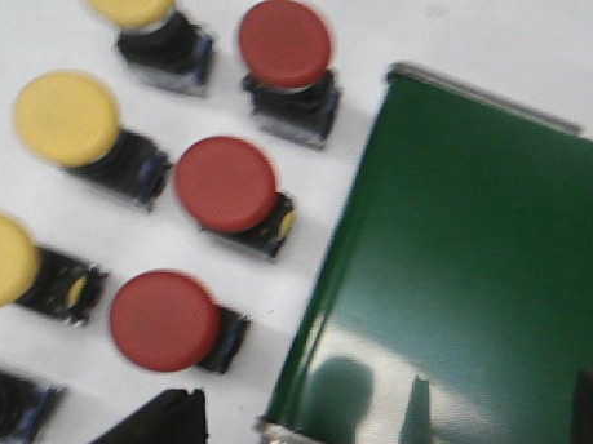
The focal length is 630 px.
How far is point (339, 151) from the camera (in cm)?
31.7
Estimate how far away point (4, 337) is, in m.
0.294
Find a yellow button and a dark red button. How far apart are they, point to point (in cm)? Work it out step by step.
Yellow button: pixel (67, 123), depth ≈ 23.4 cm
Dark red button: pixel (164, 319), depth ≈ 22.7 cm
Difference in the image plane ≈ 8.1 cm
Depth difference = 23.4 − 22.7 = 0.7 cm
Straight-line distance = √(difference in the image plane² + depth difference²) = √(8.1² + 0.7²) = 8.1 cm
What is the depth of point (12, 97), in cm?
31.1
